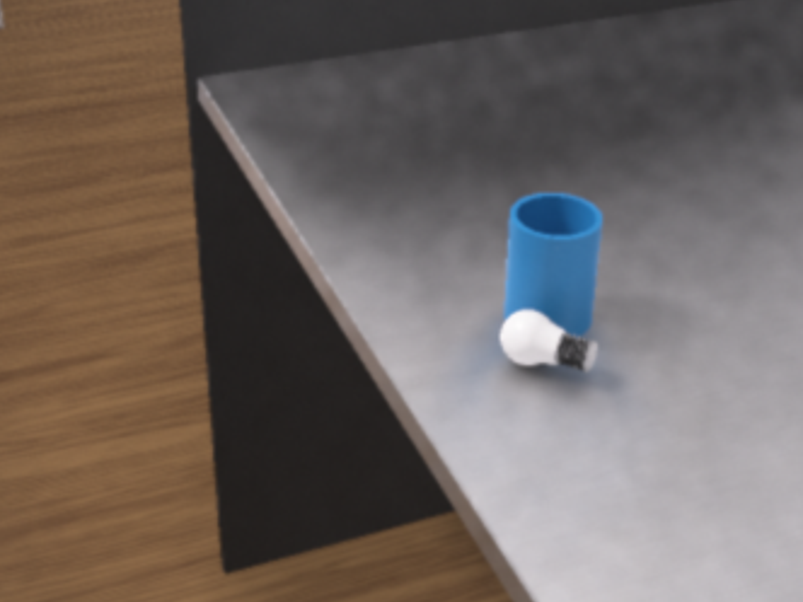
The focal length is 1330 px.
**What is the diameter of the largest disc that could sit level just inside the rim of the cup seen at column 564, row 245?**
roughly 6 centimeters

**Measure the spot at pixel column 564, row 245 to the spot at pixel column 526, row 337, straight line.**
roughly 8 centimeters

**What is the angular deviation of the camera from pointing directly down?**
roughly 56°

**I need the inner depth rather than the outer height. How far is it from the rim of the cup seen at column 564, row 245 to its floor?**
roughly 9 centimeters

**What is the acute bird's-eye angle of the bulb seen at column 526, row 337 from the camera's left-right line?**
roughly 28°

